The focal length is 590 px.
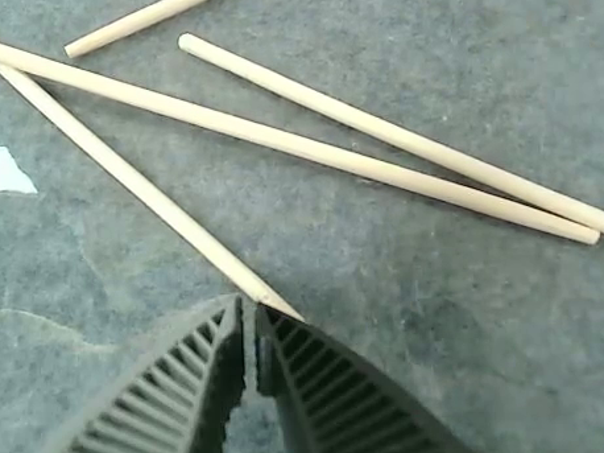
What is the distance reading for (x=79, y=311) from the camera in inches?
6.33

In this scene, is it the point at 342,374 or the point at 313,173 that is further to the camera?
the point at 313,173

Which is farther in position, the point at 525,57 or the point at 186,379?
the point at 525,57

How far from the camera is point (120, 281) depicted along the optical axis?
0.164 m

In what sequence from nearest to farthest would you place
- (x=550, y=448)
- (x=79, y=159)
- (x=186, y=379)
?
(x=186, y=379) < (x=550, y=448) < (x=79, y=159)

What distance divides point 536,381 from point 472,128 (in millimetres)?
76

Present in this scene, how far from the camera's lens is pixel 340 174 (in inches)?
6.97

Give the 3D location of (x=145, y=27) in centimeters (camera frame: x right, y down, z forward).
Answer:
(-5.1, -6.5, 19.4)

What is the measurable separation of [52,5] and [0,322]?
106 millimetres

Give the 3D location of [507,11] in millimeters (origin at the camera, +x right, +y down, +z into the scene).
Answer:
(68, -72, 200)

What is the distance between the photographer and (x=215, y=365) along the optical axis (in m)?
0.104

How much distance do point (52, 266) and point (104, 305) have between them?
0.019m

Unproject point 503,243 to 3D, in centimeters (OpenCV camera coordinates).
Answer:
(5.7, 0.5, 17.1)

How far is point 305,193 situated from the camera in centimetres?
17.5

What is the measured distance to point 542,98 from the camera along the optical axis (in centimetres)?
18.8

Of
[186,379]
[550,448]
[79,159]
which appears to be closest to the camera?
[186,379]

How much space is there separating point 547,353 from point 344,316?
5.5 cm

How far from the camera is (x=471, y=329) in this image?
0.162 meters

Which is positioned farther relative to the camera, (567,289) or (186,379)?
(567,289)

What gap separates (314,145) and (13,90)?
9.6 centimetres

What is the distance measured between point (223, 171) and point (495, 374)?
94 mm

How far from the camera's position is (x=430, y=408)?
0.156 meters

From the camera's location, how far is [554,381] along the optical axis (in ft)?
0.519
